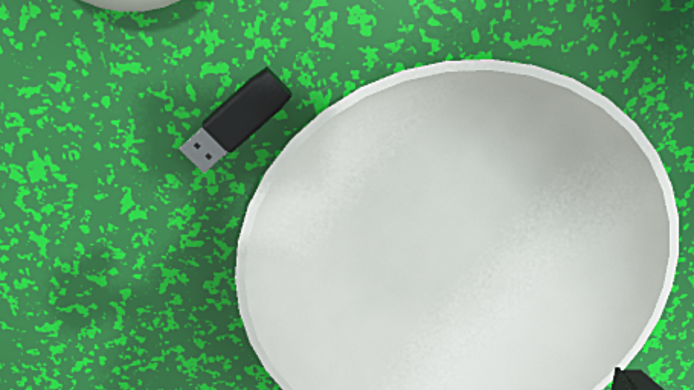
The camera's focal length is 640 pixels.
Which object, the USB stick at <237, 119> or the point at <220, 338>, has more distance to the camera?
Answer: point at <220, 338>
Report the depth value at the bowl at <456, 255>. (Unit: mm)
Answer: 245
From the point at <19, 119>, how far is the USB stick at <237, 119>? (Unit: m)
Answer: 0.075
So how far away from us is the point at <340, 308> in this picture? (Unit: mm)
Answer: 246
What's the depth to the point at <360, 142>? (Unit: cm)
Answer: 21.8
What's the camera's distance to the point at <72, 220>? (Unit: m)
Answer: 0.237
